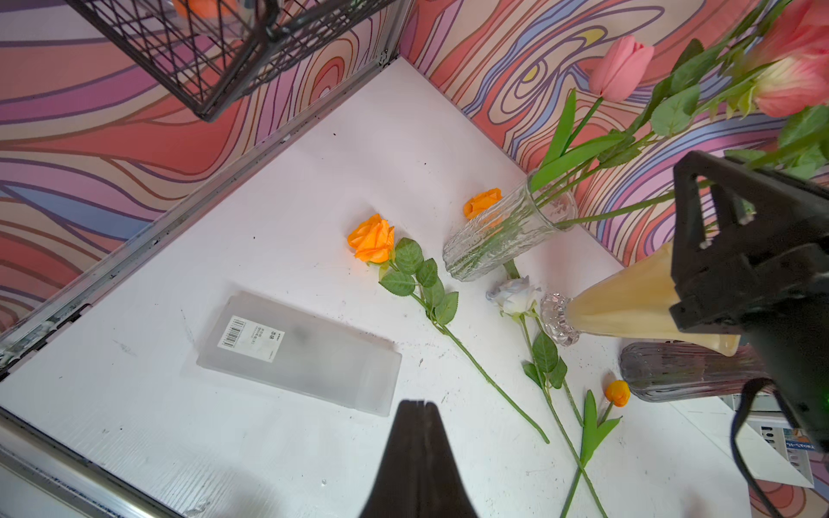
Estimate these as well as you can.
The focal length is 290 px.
Would tapping the orange bud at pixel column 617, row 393 from the right move it closer to the middle of the image?
A: no
B: yes
Answer: B
A hand reaching in from which edge of the photo is more likely to knock the orange bud, right or left?
A: right
B: left
Answer: A
